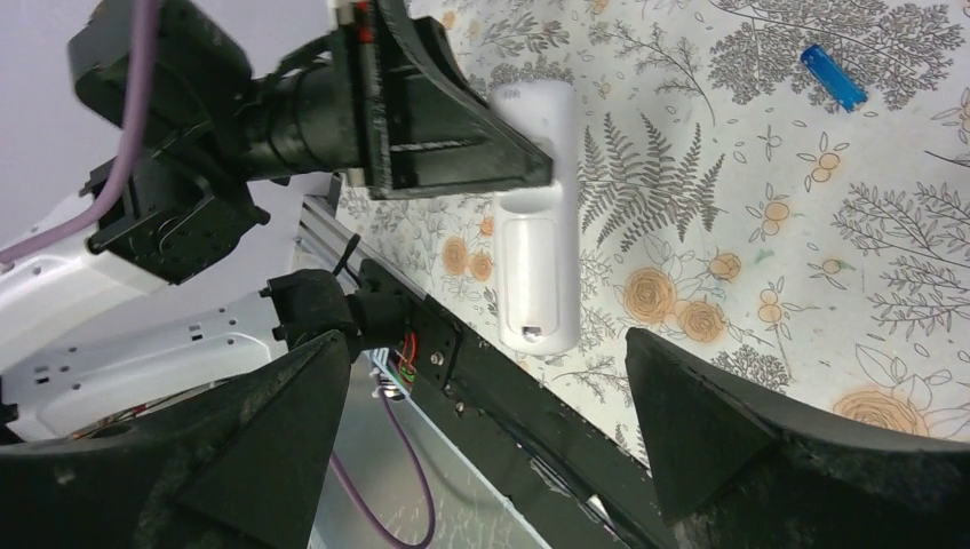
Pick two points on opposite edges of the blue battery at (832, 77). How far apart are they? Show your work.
Physical size ~ 4.3 cm
Edges: (806, 50), (859, 105)
Size in pixels = sqrt((859 - 806)**2 + (105 - 50)**2) = 76 px
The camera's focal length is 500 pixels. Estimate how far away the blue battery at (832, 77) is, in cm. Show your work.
Depth = focal length * physical size / size in pixels = 500 * 4.3 / 76 = 28.3 cm
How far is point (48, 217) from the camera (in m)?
0.299
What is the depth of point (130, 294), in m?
0.317
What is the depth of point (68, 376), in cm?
36.8
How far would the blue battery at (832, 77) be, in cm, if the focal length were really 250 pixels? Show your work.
Depth = focal length * physical size / size in pixels = 250 * 4.3 / 76 = 14.1 cm
